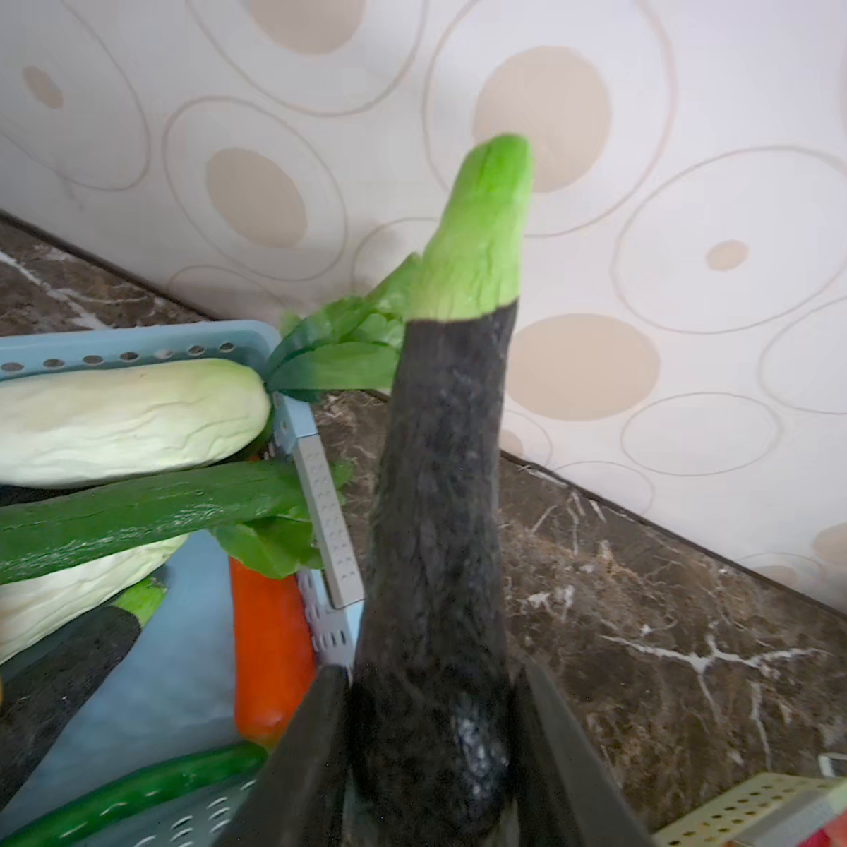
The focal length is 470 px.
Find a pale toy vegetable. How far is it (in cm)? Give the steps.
Location: (77, 428)
Endpoints: (98, 370), (110, 479)
Size in pixels = sqrt((110 - 98)**2 + (479 - 370)**2) = 110 px
Physical size ~ 4.5 cm
Distance from the camera = focal length * physical size / size in pixels = 470 * 4.5 / 110 = 19.2 cm
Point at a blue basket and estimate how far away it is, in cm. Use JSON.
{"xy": [158, 713], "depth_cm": 23.5}
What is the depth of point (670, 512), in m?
0.44
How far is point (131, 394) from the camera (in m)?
0.21
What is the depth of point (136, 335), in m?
0.22
